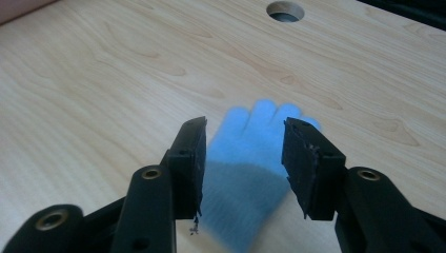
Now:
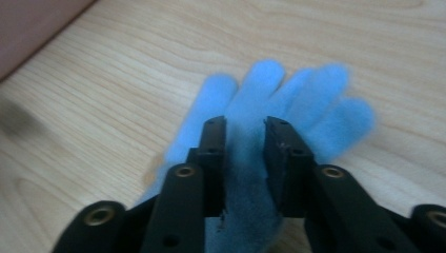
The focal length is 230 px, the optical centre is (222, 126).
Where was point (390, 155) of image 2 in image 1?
[101, 158]
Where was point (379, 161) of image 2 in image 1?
[93, 160]
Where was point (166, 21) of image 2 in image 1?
[34, 53]
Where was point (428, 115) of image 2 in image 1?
[137, 139]
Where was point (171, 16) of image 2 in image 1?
[40, 50]
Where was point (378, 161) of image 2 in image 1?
[92, 160]
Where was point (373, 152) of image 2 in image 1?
[94, 155]
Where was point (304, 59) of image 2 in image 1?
[97, 95]
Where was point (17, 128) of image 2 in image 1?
out of view
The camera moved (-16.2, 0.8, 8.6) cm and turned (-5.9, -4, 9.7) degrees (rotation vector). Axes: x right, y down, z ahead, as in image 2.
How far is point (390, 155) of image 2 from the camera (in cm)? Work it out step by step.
Match in image 1: (101, 158)
Lens distortion: small
Corrected for the turn = (101, 158) rotated by (5.9, 4, -9.7) degrees = (127, 151)
Shift in x = 127 - 390 = -263 px
Pixels from centre = 127 - 222 = -95 px
Depth = (focal length * move right - pixels from centre * move ahead) / shift = (230 * (-16.2) - (-95) * 8.6) / (-263) = (-3726 - (-817)) / (-263) = -2909 / (-263) = 11.1 cm
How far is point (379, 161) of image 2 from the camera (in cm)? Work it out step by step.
Match in image 1: (93, 160)
Lens distortion: small
Corrected for the turn = (93, 160) rotated by (5.9, 4, -9.7) degrees = (120, 154)
Shift in x = 120 - 379 = -259 px
Pixels from centre = 120 - 222 = -102 px
Depth = (focal length * move right - pixels from centre * move ahead) / shift = (230 * (-16.2) - (-102) * 8.6) / (-259) = (-3726 - (-877.2)) / (-259) = -2848.8 / (-259) = 11.0 cm
